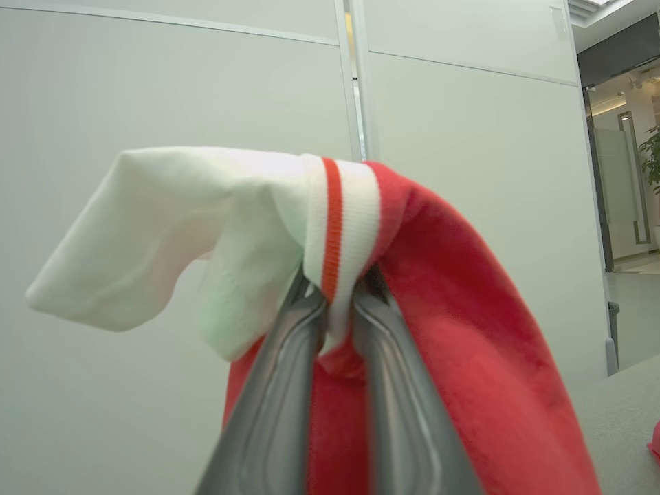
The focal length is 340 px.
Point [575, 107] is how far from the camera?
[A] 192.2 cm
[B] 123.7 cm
B
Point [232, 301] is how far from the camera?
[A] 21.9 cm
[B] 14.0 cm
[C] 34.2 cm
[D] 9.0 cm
D
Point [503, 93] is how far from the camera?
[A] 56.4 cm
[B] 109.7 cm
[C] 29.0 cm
B
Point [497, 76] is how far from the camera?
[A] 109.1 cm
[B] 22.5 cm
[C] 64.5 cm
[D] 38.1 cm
A
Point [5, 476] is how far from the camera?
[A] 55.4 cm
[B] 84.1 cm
A
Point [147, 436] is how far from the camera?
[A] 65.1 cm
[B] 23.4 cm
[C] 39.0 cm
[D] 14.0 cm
A
